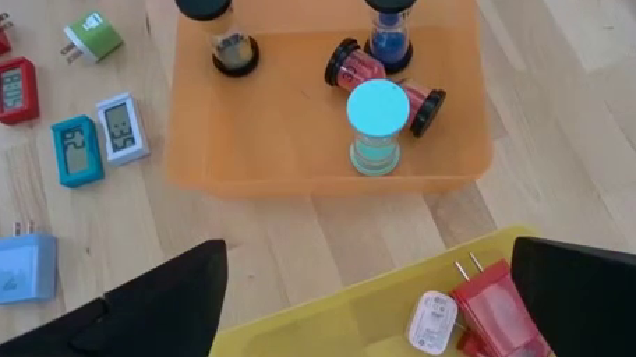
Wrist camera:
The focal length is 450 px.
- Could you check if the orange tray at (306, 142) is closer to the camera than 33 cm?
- No
